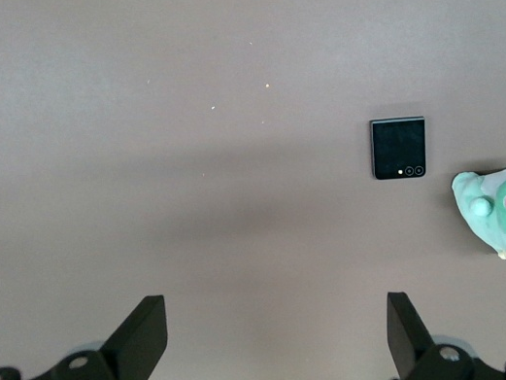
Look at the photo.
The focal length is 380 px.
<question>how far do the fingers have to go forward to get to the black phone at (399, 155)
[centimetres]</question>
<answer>36.0 centimetres.</answer>
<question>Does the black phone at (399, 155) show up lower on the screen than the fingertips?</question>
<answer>No.</answer>
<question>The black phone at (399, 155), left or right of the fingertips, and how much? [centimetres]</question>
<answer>Right: 15.0 centimetres.</answer>
